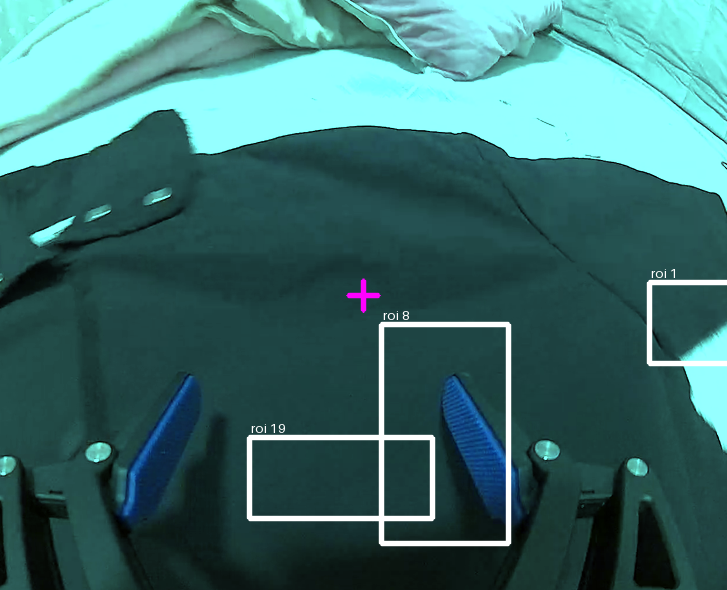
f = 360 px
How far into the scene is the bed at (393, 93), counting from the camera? 36.4 cm.
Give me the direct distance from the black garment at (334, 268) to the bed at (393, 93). 29.2 cm.
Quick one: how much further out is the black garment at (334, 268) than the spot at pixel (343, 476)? 5.2 cm.
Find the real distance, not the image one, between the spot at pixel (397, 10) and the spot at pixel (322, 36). 12.9 cm.
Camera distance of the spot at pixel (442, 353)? 15.7 cm.
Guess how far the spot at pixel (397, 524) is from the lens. 11.5 cm.
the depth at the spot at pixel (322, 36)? 43.7 cm.
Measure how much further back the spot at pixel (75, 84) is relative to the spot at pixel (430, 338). 15.5 cm.
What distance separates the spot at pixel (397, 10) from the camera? 37.1 cm.
